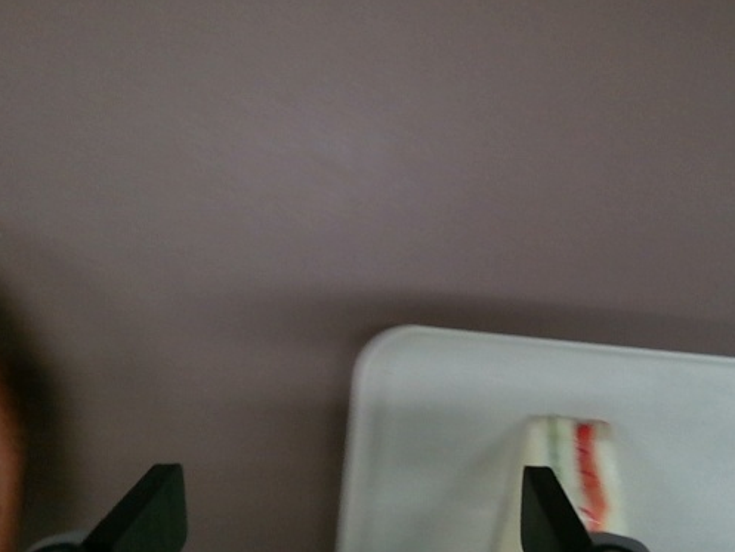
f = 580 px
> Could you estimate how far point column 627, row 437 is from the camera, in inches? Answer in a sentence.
That's 13.5 inches.
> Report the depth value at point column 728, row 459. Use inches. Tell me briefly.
About 13.4 inches from the camera.
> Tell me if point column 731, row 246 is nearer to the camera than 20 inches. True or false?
true
